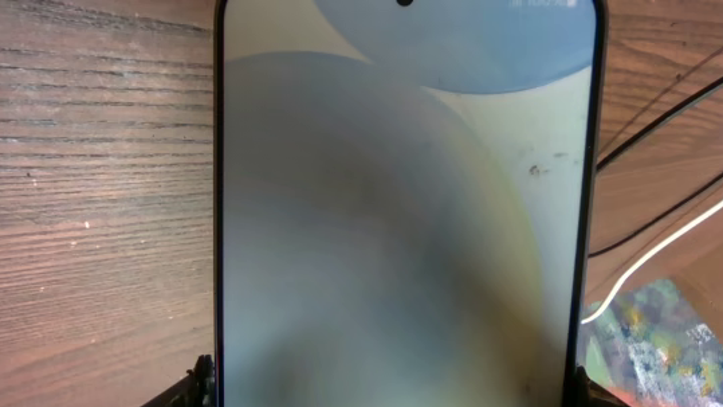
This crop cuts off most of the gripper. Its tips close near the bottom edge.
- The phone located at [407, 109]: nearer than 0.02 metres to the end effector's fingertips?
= no
